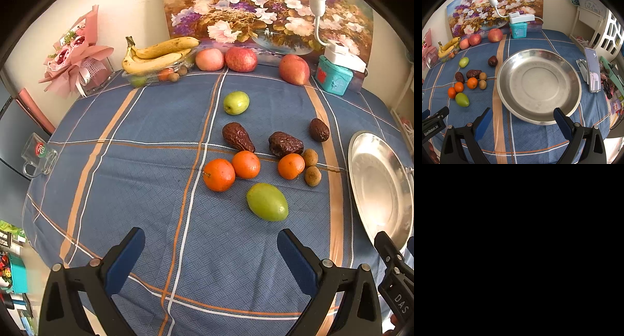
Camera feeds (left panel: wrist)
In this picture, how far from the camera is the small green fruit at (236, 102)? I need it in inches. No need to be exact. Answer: 9 in
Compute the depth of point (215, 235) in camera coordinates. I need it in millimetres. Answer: 180 mm
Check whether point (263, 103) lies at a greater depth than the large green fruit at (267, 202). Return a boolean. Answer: true
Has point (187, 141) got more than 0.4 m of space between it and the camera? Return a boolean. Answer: false
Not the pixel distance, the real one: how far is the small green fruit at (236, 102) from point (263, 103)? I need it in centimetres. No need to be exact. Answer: 6 cm
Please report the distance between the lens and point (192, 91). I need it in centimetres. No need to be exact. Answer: 29 cm
